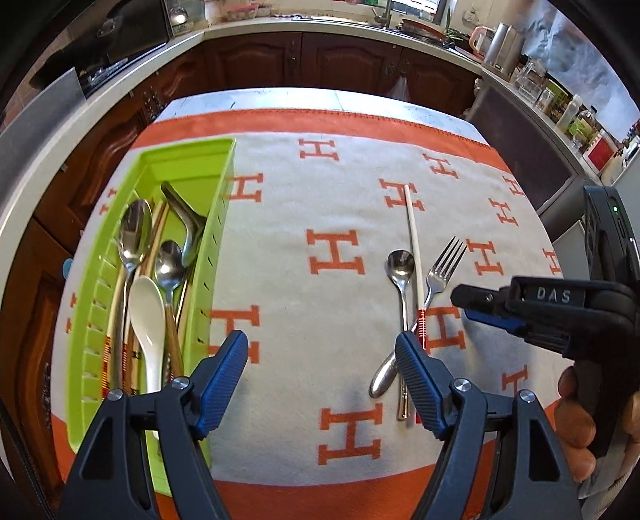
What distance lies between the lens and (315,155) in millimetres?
270

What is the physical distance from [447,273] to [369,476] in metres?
0.189

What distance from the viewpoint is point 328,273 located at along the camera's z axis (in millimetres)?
203

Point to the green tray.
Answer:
[218,224]

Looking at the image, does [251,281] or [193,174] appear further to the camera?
[193,174]

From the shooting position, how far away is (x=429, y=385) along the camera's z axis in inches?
2.99

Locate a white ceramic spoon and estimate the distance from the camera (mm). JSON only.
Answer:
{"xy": [147, 316], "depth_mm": 153}

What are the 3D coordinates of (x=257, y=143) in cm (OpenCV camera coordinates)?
(-7.6, -16.2, 27.4)

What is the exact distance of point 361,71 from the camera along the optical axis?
67.9cm

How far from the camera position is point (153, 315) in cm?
15.3

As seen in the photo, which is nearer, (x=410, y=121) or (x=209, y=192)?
(x=209, y=192)

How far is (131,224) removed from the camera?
17.2cm

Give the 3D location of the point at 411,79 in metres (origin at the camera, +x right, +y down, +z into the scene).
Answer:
(0.359, -0.744, 0.683)

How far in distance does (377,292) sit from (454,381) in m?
0.128

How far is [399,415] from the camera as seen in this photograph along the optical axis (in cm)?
15.5

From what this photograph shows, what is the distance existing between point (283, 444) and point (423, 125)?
1.544 feet

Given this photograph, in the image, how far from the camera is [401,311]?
0.193 m

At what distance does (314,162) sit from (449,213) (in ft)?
0.551

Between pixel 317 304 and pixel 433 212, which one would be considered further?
pixel 433 212
